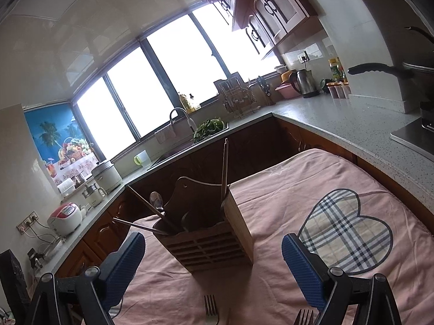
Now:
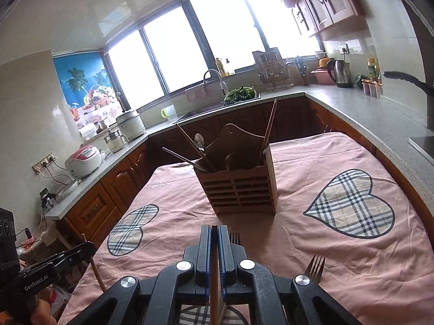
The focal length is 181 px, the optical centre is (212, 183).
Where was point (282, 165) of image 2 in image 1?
[256, 203]
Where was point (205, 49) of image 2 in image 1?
[168, 87]
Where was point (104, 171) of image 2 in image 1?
[86, 228]
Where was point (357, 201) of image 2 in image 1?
[345, 229]
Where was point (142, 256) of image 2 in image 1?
[124, 322]
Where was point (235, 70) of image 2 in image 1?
[200, 104]
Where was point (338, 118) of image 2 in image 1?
[310, 133]
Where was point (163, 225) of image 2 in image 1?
[141, 288]
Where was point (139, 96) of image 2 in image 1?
[112, 145]
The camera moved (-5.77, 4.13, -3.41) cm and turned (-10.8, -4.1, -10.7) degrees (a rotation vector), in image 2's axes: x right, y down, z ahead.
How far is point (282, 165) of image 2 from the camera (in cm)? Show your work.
Same point in image 1: (256, 203)
Lens distortion: too large to triangulate
Depth by eye ≈ 48.9 cm
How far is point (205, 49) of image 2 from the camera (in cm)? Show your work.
Same point in image 1: (168, 87)
Lens distortion: too large to triangulate
Depth by eye ≈ 163.2 cm
